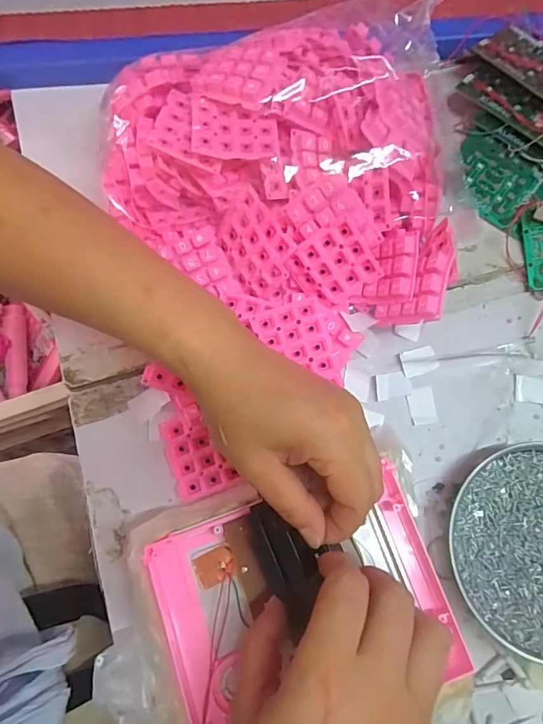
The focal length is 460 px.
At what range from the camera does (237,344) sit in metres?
0.242

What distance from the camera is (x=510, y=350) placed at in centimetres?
36.1

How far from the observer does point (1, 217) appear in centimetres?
23.6

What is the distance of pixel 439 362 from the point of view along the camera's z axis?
36.0cm

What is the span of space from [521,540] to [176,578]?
0.234 metres

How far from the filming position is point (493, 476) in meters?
0.322

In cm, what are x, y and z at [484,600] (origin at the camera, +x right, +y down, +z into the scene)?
(14.1, 15.7, 29.2)

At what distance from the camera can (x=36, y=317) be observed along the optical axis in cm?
69.1

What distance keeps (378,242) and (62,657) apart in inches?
13.34

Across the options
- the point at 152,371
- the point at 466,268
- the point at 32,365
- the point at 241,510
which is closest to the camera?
the point at 241,510

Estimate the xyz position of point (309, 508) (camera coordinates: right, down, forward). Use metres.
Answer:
(0.021, 0.079, 0.243)

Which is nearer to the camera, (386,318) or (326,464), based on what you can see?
(326,464)

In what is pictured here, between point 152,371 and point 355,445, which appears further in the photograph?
point 152,371

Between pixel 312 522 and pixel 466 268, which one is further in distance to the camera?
pixel 466 268

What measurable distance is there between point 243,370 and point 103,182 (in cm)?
19.0

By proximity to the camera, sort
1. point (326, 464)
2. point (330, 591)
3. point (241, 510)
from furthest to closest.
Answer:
1. point (241, 510)
2. point (326, 464)
3. point (330, 591)

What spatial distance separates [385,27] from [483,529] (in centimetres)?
37.5

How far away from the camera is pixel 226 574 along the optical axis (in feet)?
0.924

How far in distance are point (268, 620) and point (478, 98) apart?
1.419 feet

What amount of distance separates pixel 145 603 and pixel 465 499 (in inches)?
8.75

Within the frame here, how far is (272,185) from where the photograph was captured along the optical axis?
34.3cm

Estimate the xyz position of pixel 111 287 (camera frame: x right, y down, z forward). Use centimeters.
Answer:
(-7.9, -3.7, 23.6)

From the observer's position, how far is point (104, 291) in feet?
0.772
